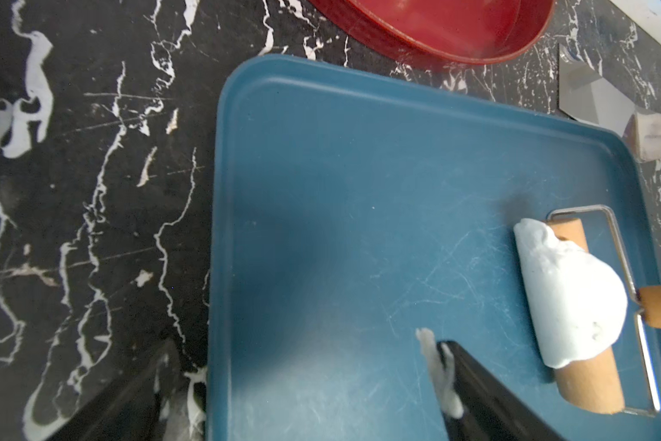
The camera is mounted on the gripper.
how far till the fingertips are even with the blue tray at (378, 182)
Approx. 9.3 centimetres.
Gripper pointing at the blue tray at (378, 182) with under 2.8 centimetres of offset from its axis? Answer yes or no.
No
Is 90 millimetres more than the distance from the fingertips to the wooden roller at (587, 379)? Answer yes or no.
No
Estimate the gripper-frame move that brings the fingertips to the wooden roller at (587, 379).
Right: 17.3 centimetres, then down: 8.8 centimetres, then forward: 4.8 centimetres.
